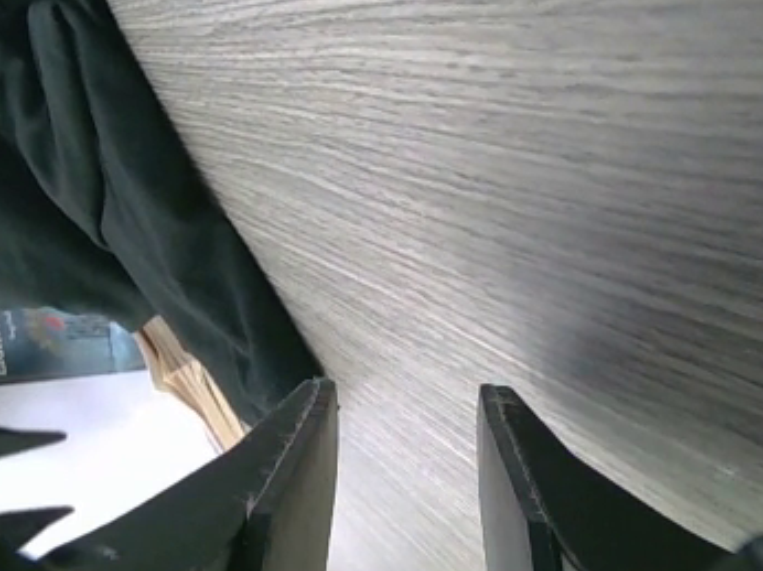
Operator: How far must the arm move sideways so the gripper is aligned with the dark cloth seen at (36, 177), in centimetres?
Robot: Looks like 15 centimetres to the left.
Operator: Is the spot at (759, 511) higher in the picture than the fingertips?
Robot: No.
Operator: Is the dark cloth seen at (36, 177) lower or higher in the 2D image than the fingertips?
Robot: The dark cloth seen at (36, 177) is higher in the 2D image.
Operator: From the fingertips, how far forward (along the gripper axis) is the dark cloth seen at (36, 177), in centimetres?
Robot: Something like 18 centimetres.
